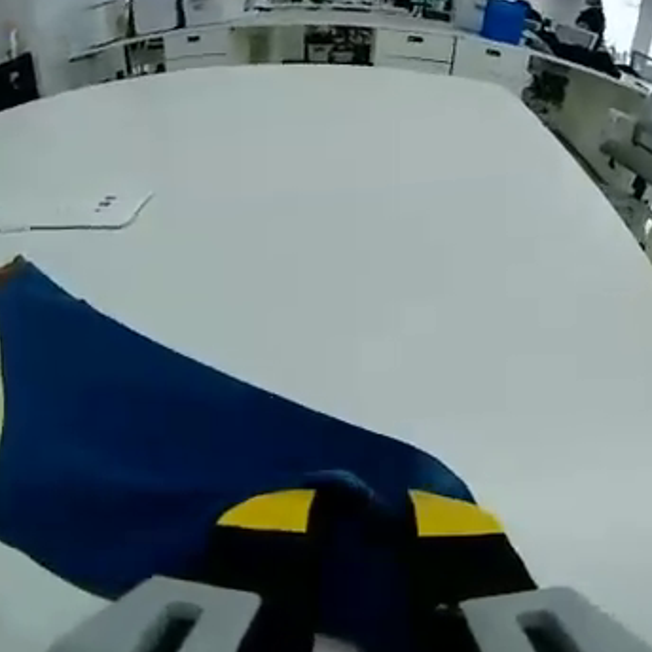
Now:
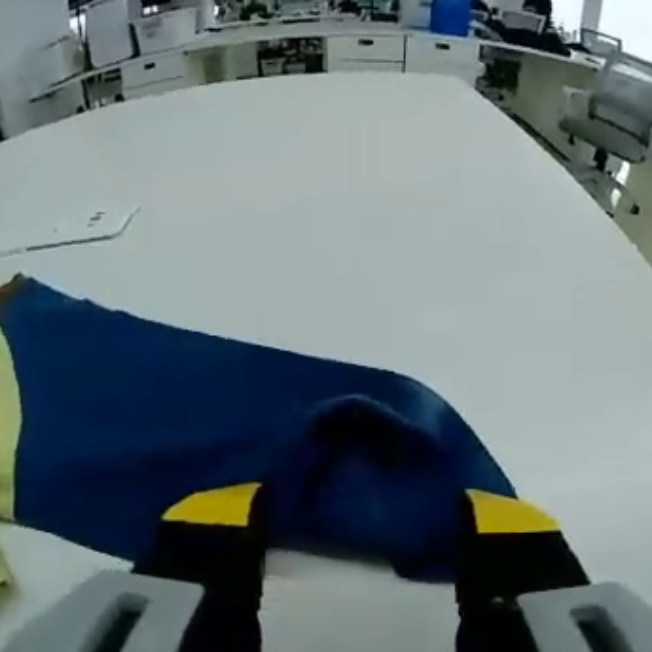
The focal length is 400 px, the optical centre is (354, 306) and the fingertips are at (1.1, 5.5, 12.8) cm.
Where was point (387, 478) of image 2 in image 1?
[359, 546]
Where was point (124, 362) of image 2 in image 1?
[110, 378]
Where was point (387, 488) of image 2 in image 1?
[359, 558]
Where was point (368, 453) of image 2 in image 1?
[344, 524]
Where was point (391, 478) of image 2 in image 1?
[362, 545]
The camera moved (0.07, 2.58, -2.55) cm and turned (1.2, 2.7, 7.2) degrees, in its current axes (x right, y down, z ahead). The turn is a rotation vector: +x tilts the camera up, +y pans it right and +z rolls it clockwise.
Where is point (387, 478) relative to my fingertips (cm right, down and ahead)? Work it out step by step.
Match in image 1: (359, 546)
Lens distortion: too large to triangulate
Depth by eye ≈ 15.1 cm
Right of the camera ≈ 1.4 cm
Down from the camera ≈ 6.9 cm
From the fingertips = (right, down, depth) - fingertips = (1.4, 6.9, 15.1) - (1.1, 5.5, 12.8) = (0.3, 1.4, 2.3) cm
Between the fingers? no
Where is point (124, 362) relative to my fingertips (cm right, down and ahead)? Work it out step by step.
Match in image 1: (110, 378)
Lens distortion: too large to triangulate
Depth by eye ≈ 20.0 cm
Right of the camera ≈ -13.1 cm
Down from the camera ≈ 3.2 cm
From the fingertips = (right, down, depth) - fingertips = (-13.1, 3.2, 20.0) - (1.1, 5.5, 12.8) = (-14.2, -2.3, 7.2) cm
Between the fingers? no
